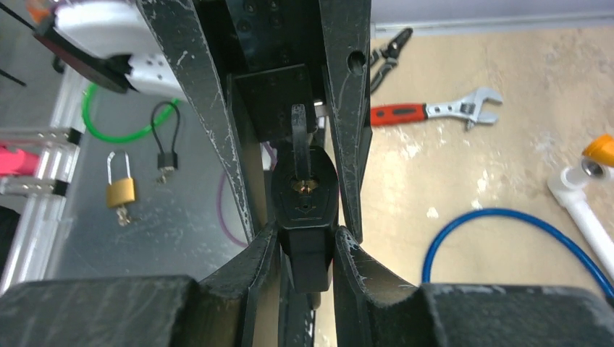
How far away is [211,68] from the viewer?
131 millimetres

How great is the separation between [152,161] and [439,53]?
57.4 centimetres

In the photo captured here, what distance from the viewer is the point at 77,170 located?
0.623 metres

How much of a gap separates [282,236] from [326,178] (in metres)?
0.031

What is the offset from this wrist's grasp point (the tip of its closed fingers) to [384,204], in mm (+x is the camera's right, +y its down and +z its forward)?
(120, 17, 369)

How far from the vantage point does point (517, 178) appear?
49.4 centimetres

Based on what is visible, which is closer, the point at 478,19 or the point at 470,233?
the point at 470,233

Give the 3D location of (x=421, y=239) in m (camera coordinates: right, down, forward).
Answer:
(0.170, 0.097, 0.494)

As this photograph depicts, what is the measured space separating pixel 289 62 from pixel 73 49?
343 millimetres

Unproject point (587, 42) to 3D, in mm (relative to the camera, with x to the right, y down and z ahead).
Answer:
(472, -233, 535)

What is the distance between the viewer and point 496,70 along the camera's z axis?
548 millimetres

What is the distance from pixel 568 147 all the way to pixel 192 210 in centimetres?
63.2

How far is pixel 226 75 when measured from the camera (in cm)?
14.4

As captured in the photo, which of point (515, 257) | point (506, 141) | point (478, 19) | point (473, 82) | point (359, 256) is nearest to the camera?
point (359, 256)

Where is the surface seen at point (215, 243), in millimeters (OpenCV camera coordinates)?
(-167, 114, 538)

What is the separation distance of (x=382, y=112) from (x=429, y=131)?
0.085m

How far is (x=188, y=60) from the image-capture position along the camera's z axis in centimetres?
13.0

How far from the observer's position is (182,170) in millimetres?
585

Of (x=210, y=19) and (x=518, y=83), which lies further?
(x=518, y=83)

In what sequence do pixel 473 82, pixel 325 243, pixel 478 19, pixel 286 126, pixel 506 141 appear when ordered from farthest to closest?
pixel 478 19
pixel 473 82
pixel 506 141
pixel 286 126
pixel 325 243

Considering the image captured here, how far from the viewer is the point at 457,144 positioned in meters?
0.524

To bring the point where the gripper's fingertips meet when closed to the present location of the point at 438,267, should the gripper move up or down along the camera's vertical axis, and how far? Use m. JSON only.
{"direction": "down", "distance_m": 0.112}

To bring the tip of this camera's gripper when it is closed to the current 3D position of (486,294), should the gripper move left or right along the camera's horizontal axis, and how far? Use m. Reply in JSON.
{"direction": "right", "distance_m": 0.020}

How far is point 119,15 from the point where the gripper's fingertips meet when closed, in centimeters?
30.3

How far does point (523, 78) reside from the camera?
1.758 feet

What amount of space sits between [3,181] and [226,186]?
455mm

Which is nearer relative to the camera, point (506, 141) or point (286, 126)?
point (286, 126)
